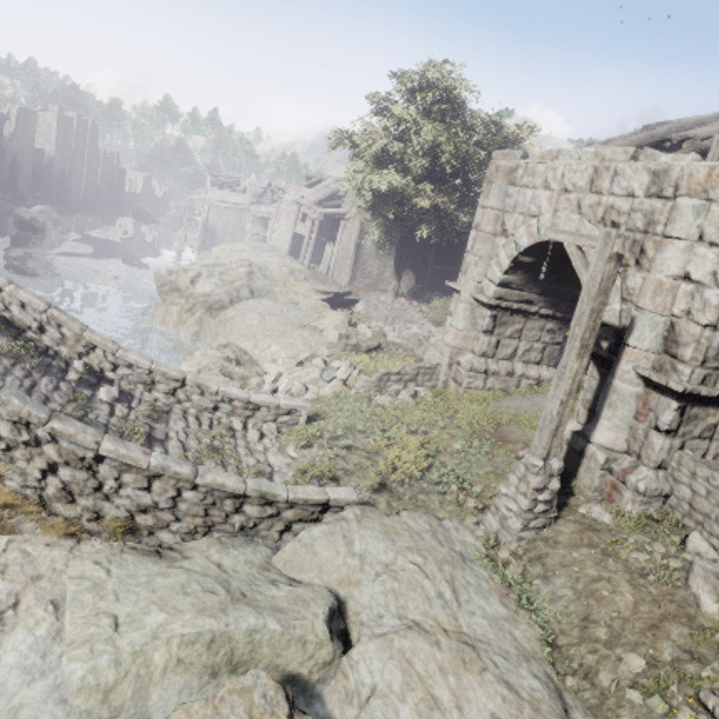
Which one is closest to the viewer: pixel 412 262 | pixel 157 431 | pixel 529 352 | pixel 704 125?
pixel 157 431

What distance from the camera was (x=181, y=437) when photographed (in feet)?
33.7

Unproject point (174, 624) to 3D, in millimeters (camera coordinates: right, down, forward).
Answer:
(-2062, 2943, 6160)

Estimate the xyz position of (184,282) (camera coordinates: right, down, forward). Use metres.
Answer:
(-7.58, -3.37, 23.11)

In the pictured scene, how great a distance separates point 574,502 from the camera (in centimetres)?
917

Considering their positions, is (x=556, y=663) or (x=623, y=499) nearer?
(x=556, y=663)

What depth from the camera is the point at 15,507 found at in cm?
740

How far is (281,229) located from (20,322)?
43380mm

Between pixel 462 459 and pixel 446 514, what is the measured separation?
1.60 meters

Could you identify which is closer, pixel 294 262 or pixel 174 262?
pixel 294 262

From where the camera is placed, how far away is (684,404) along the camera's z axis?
860cm

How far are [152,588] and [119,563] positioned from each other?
0.84m

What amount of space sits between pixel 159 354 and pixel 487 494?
616 inches

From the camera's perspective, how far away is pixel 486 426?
1186cm

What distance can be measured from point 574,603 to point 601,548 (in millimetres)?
1121

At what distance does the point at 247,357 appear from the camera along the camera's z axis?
16629 millimetres

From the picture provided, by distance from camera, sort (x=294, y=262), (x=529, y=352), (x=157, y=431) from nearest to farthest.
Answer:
(x=157, y=431), (x=529, y=352), (x=294, y=262)

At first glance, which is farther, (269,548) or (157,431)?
(157,431)

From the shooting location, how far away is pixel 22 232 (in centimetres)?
4078

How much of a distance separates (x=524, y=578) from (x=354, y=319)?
1657 centimetres

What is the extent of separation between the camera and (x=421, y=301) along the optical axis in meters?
32.0

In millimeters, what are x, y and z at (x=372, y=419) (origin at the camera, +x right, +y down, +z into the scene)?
(320, 1387, 12659)

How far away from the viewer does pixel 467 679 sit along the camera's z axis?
6.10 m
